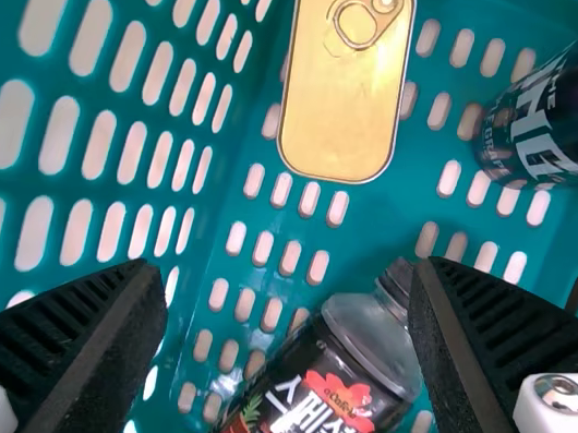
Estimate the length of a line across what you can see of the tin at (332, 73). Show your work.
Physical span ≈ 5.6 cm
Edges: (286, 67), (404, 84)
Span in pixels = √((404 - 286)² + (84 - 67)²) = 119 px
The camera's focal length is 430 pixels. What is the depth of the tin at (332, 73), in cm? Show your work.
Depth = focal length × physical span / span in pixels = 430 × 5.6 / 119 = 20.2 cm
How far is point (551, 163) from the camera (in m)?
0.16
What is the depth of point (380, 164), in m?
0.20
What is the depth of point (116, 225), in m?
0.18
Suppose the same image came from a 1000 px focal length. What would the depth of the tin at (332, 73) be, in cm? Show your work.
Depth = focal length × physical span / span in pixels = 1000 × 5.6 / 119 = 47.1 cm
